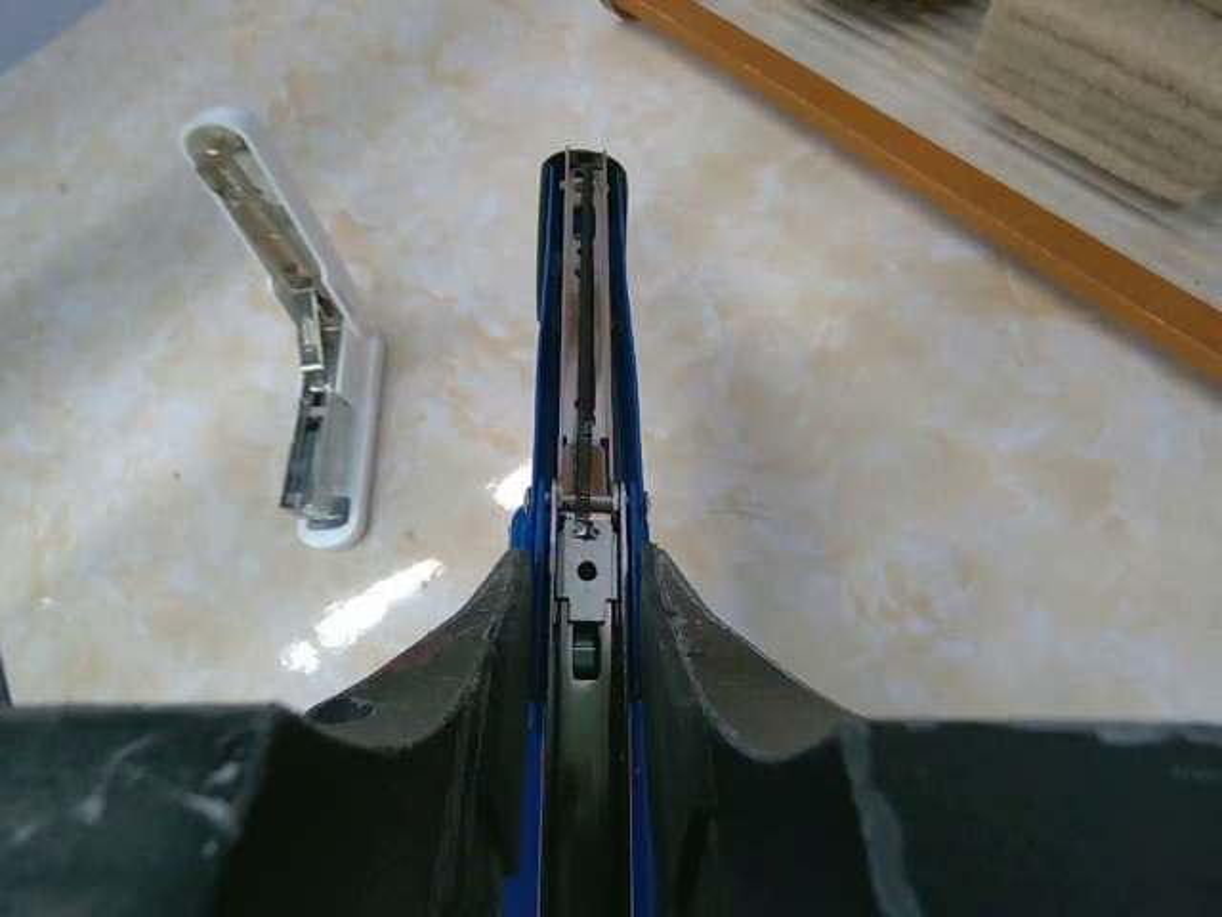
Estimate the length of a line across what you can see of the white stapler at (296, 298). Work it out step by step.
Actual size ≈ 16.8 cm
Edges: (245, 115), (362, 534)
Size in the image = √((362 − 245)² + (534 − 115)²) = 435 px
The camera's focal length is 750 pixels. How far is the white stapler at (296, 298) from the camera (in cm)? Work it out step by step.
Distance from the camera = focal length × actual size ÷ size in the image = 750 × 16.8 ÷ 435 = 29.0 cm
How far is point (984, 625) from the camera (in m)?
0.255
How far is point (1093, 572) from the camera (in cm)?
25.2
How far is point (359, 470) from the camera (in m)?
0.324
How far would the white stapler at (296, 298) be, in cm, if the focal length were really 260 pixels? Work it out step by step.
Distance from the camera = focal length × actual size ÷ size in the image = 260 × 16.8 ÷ 435 = 10.0 cm
